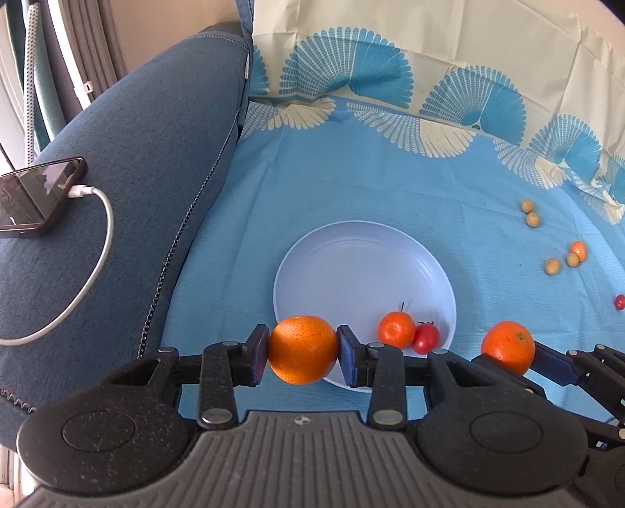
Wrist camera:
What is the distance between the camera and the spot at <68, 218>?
Approximately 6.5 inches.
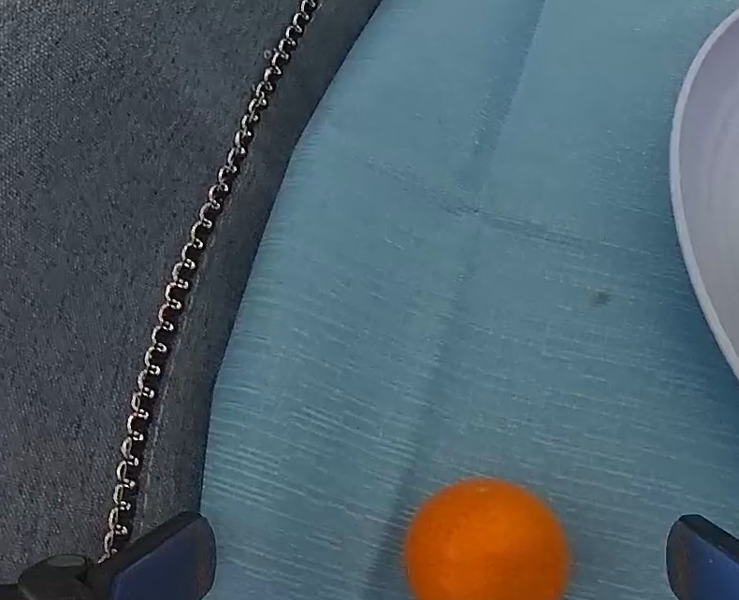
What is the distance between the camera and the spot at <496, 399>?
Approximately 7.0 inches.
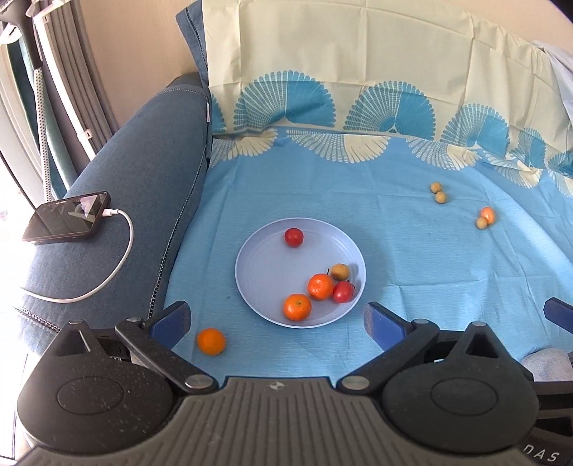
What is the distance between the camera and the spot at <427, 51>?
Approximately 18.8 inches.
